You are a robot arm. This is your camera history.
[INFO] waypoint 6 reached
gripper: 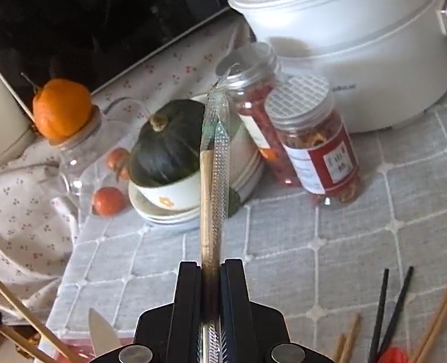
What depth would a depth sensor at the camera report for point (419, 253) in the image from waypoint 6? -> 31.1 cm
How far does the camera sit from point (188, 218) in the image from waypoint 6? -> 43.4 cm
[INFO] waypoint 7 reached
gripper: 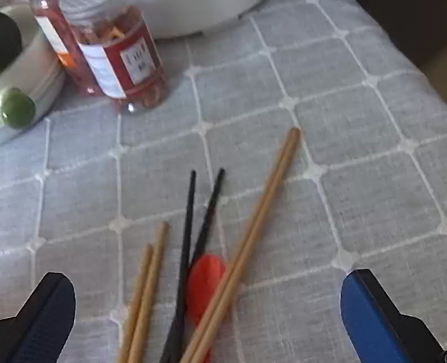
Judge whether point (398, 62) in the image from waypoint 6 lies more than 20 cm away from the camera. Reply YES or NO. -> YES
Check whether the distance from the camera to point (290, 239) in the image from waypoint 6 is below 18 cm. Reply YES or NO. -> NO
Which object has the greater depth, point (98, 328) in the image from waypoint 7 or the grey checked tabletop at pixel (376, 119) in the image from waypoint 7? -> the grey checked tabletop at pixel (376, 119) in the image from waypoint 7
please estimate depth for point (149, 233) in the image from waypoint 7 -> 28.8 cm
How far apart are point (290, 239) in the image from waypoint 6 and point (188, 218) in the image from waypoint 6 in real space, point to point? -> 11.1 cm
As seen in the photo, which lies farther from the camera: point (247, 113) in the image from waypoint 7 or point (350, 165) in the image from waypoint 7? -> point (247, 113) in the image from waypoint 7
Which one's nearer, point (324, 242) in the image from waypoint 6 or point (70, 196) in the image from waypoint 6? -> point (324, 242) in the image from waypoint 6
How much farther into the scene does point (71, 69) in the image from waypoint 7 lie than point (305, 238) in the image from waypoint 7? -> 10.1 cm
